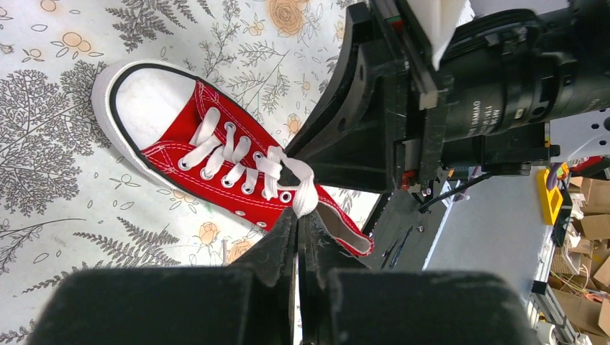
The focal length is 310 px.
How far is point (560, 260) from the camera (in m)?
2.620
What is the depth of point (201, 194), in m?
0.232
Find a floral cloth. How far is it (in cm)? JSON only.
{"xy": [90, 218], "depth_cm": 22.2}
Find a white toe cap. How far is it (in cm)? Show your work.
Position in the image: (155, 90)
Edge pixels: (125, 131), (170, 71)
Apparent size = sqrt((170 - 125)**2 + (131 - 71)**2) = 75 px
Real size ~ 5.1 cm
Distance = focal length * real size / apparent size = 310 * 5.1 / 75 = 21.1 cm
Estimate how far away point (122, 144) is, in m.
0.206
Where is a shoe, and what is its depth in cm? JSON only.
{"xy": [180, 131], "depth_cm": 22.0}
